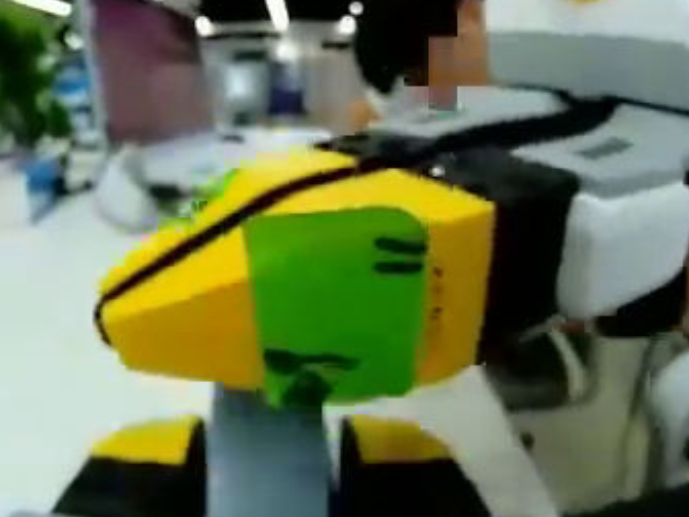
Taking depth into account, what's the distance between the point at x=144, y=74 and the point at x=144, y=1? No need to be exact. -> 115 millimetres
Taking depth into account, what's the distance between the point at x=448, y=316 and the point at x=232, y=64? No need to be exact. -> 5762 millimetres
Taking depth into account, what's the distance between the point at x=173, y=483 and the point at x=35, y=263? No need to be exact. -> 238 millimetres
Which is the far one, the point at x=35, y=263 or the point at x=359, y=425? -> the point at x=35, y=263
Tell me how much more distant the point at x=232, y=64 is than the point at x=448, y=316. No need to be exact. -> 5011 millimetres
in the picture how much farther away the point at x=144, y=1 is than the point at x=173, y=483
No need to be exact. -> 392 millimetres
